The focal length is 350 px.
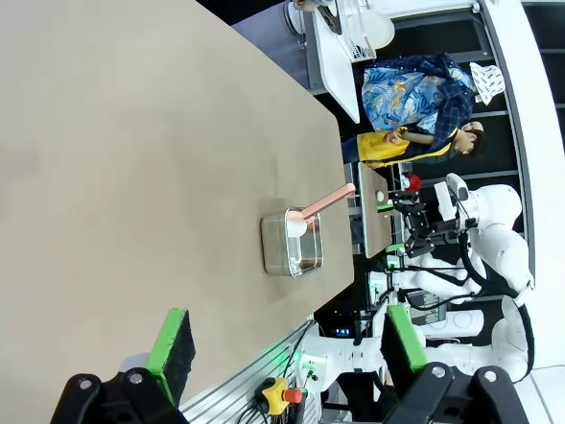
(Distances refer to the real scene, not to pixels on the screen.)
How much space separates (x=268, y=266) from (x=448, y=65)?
5.895 ft

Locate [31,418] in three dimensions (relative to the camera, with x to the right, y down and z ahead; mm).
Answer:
(-216, 175, 202)

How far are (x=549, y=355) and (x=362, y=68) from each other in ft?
13.483

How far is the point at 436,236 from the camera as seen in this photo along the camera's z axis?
2.324 ft

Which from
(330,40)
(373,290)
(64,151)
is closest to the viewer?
(64,151)

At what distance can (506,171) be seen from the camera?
12.925 ft

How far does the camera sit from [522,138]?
370.0 centimetres

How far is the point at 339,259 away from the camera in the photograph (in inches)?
41.12

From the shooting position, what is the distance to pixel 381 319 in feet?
7.212

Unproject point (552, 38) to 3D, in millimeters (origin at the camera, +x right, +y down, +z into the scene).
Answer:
(4008, -2610, 3587)

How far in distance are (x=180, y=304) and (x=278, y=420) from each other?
25.85 inches

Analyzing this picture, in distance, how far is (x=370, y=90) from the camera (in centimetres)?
192.2

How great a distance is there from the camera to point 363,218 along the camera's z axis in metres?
2.071

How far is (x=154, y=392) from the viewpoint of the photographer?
89 mm

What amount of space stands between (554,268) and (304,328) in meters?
3.995

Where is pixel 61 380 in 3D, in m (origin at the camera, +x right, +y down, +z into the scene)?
(-0.199, 0.150, 0.243)

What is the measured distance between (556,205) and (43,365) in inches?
190.86

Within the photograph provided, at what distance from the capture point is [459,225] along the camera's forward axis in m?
0.683

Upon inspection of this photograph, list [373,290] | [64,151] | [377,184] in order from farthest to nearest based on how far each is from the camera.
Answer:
1. [377,184]
2. [373,290]
3. [64,151]

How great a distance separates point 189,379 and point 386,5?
5744 mm

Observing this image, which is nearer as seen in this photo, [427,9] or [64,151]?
[64,151]

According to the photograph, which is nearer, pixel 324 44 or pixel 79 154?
pixel 79 154

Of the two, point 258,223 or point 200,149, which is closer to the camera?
point 200,149
